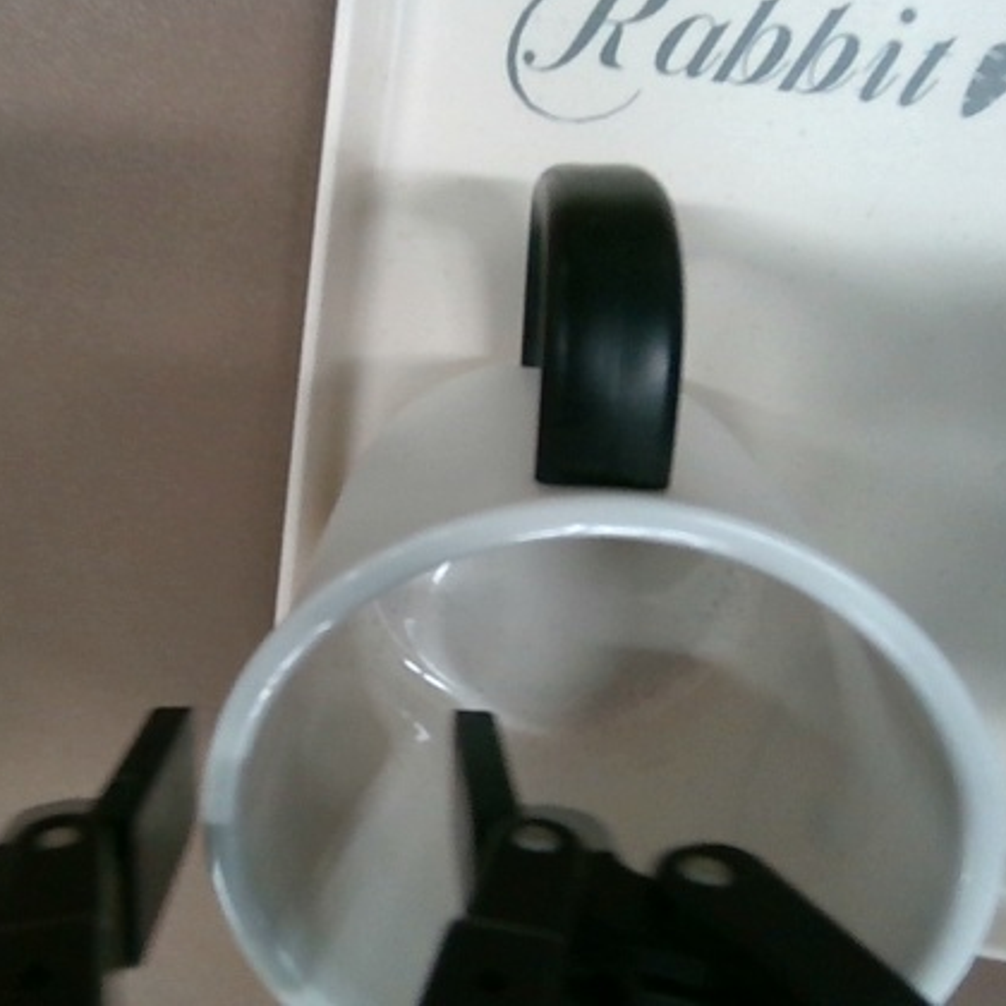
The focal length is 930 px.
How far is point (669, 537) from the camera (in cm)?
10.1
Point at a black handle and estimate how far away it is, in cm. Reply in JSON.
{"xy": [604, 264], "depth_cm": 10.6}
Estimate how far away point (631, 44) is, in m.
0.159
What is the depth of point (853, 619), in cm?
9.9
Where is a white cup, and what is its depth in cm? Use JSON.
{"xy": [691, 681], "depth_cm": 19.2}
